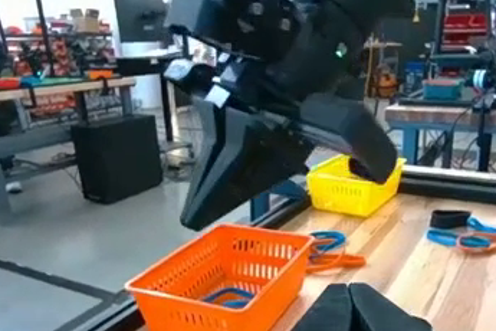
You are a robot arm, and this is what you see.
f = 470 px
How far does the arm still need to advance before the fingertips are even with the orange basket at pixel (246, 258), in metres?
0.354 metres
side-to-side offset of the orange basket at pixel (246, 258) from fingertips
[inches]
3.1 inches left
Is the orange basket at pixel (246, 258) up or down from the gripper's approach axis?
down
